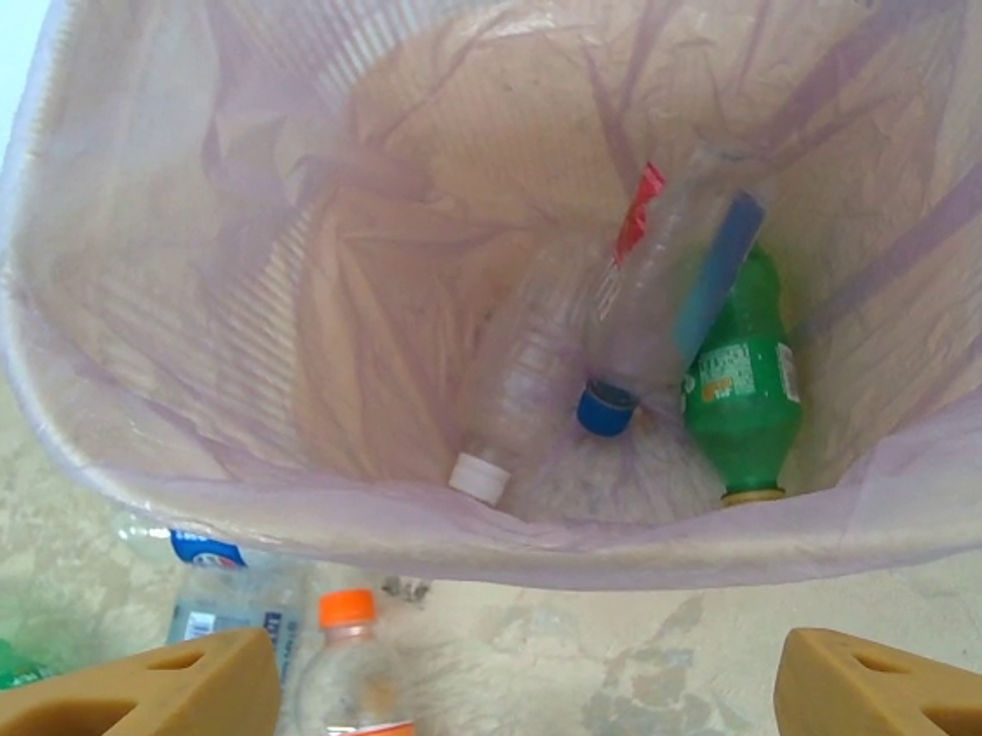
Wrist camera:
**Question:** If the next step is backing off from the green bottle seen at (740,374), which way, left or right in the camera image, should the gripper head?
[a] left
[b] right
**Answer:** a

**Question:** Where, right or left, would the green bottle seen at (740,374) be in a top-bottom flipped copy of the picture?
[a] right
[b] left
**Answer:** a

